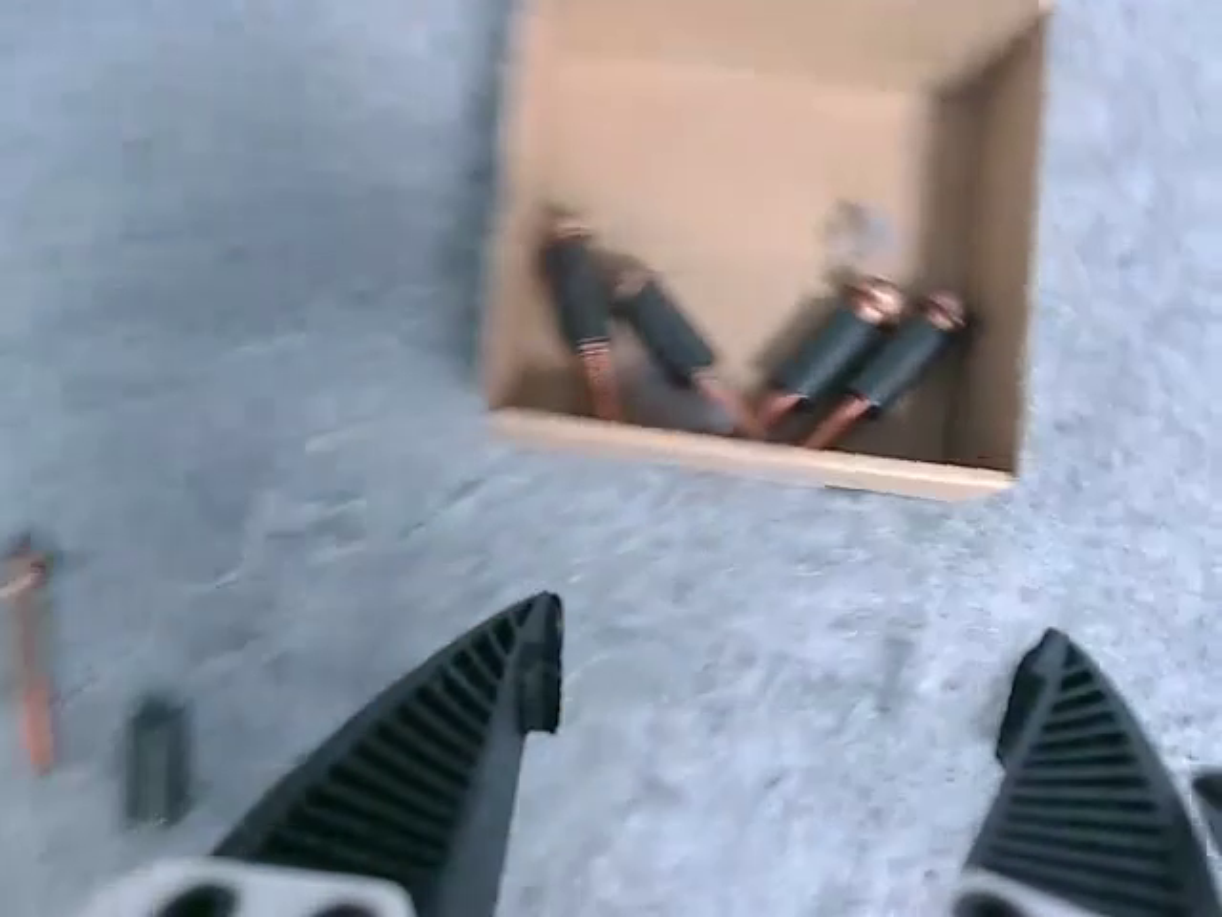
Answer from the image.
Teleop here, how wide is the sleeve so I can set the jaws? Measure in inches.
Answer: 0.9 inches
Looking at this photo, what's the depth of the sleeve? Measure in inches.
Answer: 11.4 inches
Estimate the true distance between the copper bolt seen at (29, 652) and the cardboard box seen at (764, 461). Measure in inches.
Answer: 10.1 inches
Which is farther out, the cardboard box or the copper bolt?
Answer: the copper bolt
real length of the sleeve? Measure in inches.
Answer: 1.7 inches
